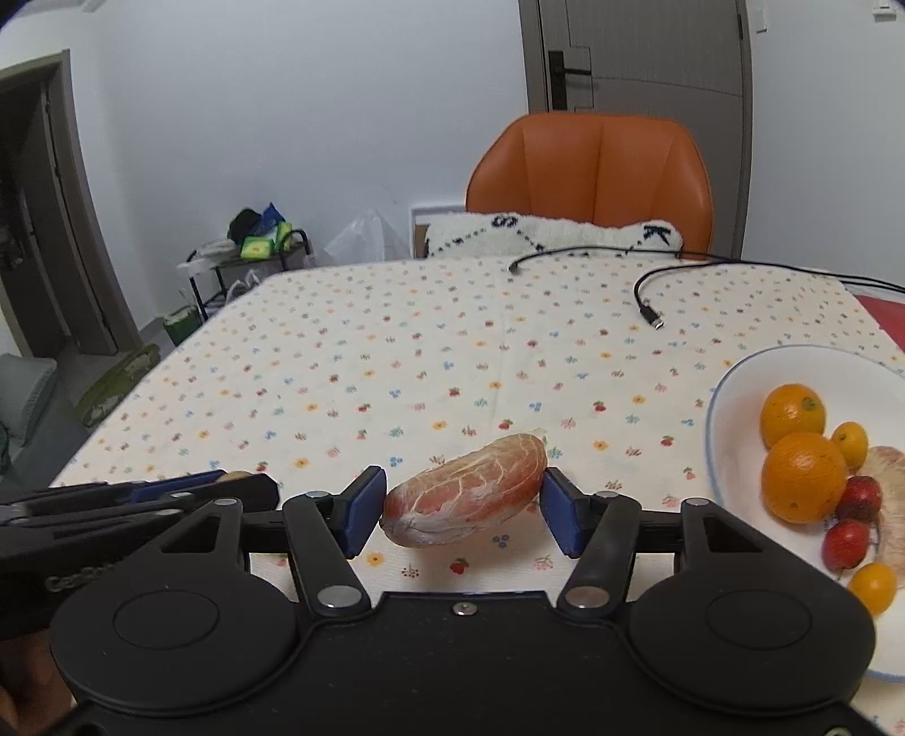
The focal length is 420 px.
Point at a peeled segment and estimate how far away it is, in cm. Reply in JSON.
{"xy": [457, 499], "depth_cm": 11.8}
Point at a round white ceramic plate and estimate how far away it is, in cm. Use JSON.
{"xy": [742, 389], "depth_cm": 18.4}
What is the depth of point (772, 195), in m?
1.118
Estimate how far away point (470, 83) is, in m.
1.308
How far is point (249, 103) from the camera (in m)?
1.412
